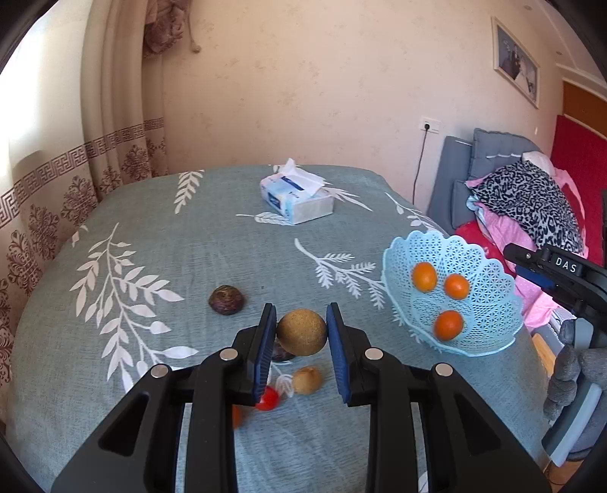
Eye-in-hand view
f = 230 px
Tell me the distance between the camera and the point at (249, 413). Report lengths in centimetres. 16.8
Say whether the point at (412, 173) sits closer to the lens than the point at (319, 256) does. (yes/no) no
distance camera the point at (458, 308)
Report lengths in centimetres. 26.5
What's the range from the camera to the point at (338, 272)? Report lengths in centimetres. 32.2
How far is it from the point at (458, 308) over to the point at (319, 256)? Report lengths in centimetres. 22.0
